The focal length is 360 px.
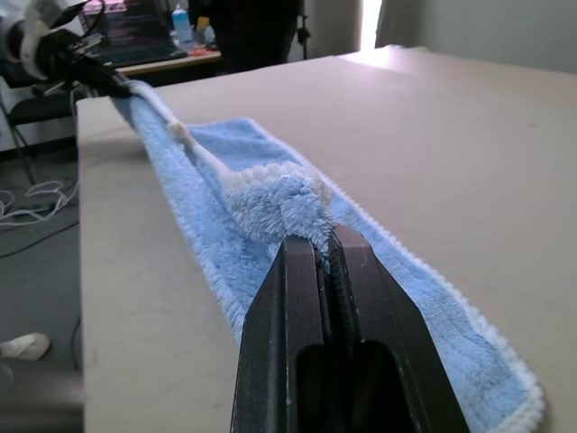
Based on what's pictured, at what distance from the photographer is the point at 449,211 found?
0.269 meters

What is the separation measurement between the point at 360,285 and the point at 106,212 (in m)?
0.295

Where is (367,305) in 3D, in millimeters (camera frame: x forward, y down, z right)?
(65, 16, 15)

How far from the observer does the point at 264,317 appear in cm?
6.4

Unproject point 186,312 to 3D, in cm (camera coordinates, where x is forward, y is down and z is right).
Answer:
(20.4, 5.5, -5.6)

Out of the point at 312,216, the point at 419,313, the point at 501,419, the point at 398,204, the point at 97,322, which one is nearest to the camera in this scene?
the point at 419,313

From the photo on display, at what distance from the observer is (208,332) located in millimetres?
191

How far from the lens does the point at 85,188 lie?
0.349 m

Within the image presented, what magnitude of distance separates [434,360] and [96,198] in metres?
0.340

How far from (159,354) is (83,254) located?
0.119 meters

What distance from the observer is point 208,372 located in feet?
0.561

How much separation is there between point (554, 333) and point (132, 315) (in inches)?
8.95

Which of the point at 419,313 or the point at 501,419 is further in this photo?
the point at 501,419

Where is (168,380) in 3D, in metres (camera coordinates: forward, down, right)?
(0.170, 0.079, -0.056)

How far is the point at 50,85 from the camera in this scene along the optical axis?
0.409 metres

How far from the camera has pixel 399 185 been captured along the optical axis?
1.011ft

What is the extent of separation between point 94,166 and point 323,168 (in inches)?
9.73

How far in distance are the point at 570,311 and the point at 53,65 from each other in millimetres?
495

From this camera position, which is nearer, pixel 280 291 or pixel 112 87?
pixel 280 291

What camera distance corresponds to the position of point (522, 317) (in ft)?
0.609

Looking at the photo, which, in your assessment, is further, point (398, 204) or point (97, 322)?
point (398, 204)

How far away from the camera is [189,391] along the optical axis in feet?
0.537

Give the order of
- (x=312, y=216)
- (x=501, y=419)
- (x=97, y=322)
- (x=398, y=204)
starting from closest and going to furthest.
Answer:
(x=312, y=216) → (x=501, y=419) → (x=97, y=322) → (x=398, y=204)
